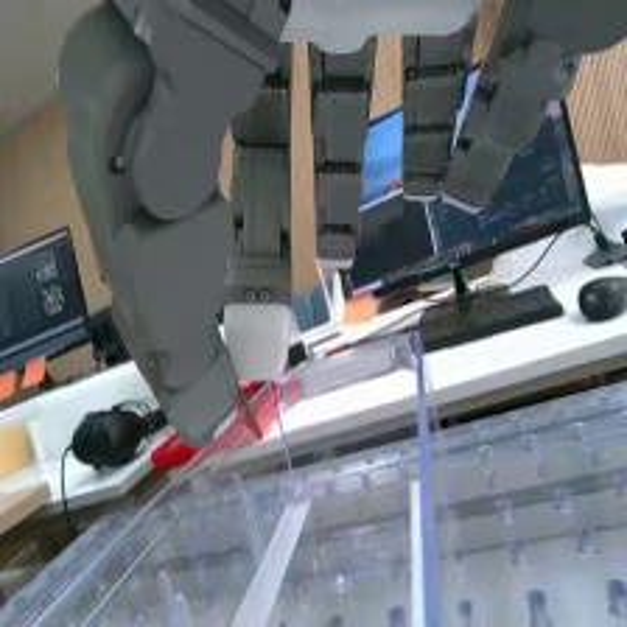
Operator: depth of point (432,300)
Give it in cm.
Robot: Roughly 106.3 cm.
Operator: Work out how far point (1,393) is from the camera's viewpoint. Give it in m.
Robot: About 1.290 m from the camera.
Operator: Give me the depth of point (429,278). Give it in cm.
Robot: 89.8 cm or so.
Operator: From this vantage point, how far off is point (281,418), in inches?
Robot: The camera is 10.3 in from point (281,418).
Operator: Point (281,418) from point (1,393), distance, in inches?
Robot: I'd say 58.1 in.
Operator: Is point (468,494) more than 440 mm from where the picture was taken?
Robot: Nope
